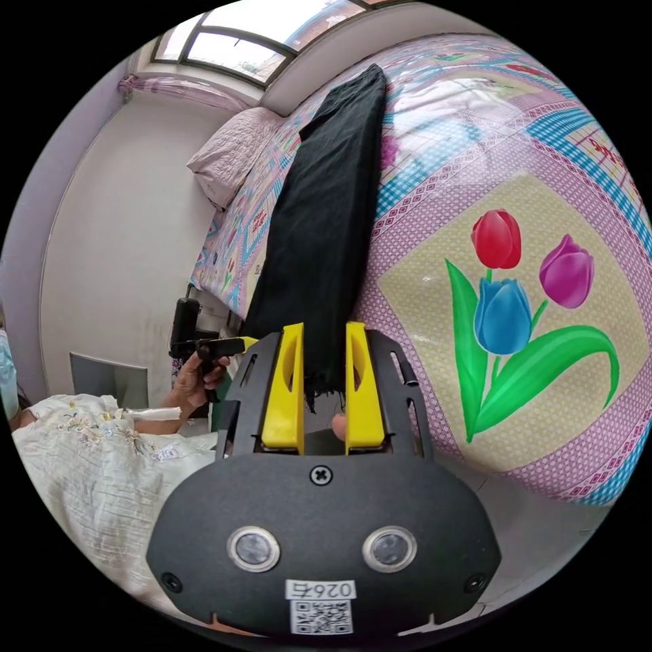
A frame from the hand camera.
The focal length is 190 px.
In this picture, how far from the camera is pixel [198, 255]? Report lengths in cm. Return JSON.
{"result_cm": 185.5}

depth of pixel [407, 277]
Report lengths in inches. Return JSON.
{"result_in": 6.3}

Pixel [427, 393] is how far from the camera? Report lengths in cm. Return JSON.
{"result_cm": 13.4}

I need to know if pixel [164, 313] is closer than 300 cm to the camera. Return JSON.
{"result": true}

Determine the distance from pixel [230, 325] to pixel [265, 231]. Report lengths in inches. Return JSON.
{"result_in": 83.5}

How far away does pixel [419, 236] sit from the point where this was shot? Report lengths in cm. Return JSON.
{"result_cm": 15.3}

